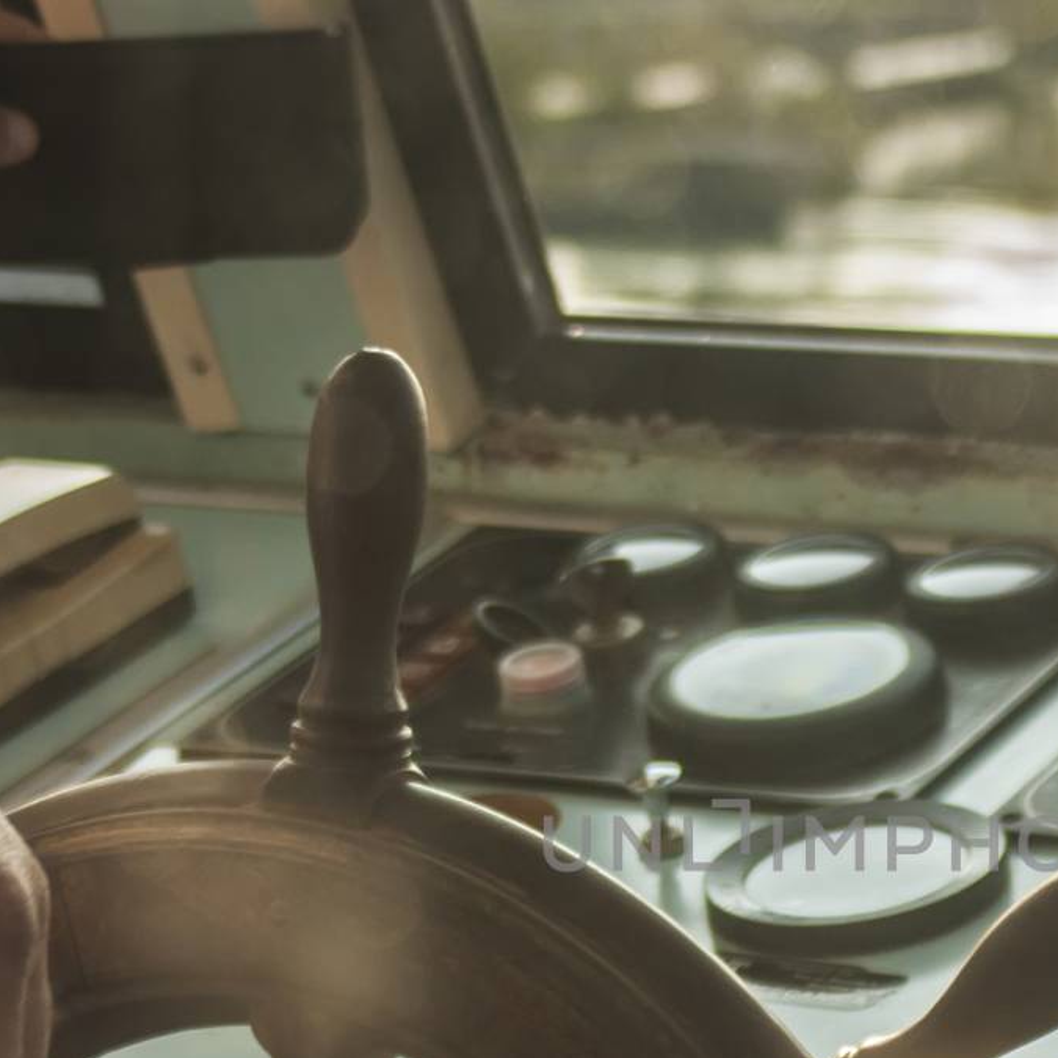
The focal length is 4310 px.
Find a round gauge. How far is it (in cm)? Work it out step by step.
Location: (856, 878)
Edges: (709, 898), (1002, 858)
Size in pixels = sqrt((1002 - 709)**2 + (898 - 858)**2) = 296 px
True size ~ 12.7 cm
Depth = focal length * true size / size in pixels = 4310 * 12.7 / 296 = 184.9 cm
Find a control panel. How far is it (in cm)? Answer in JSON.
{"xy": [718, 657], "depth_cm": 207.8}
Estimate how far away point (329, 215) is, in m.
2.28
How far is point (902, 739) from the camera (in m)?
2.01
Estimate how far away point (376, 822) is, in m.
1.29
